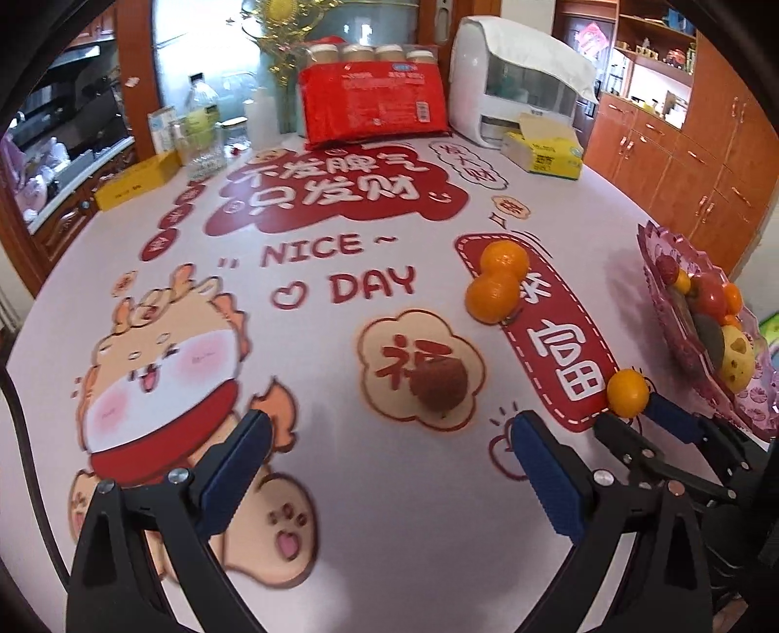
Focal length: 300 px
Question: If claim one is that the yellow box at (545, 146) is narrower than the brown round fruit at (439, 381) and claim two is that the yellow box at (545, 146) is wider than the brown round fruit at (439, 381), which is mistaken, claim two or claim one?
Answer: Claim one

Question: If pixels are streamed from the bottom row upward, does the red package at (353, 100) arrive after the brown round fruit at (439, 381)?
Answer: Yes

Question: Sliding the red package at (353, 100) straight sideways in the image until it meets the white appliance at (488, 86), which direction would it travel: left or right?
Answer: Right

Question: To drag the yellow box at (545, 146) toward the centre of the photo, which way should it be pulled, left or right?
Answer: Left

Question: If paint floods the photo upward from the bottom, does the red package at (353, 100) stay clear of it longer than the brown round fruit at (439, 381)?
Answer: Yes

Question: If the white appliance at (488, 86) is towed to the left on screen, is it being pulled toward the red package at (353, 100)?
Answer: Yes

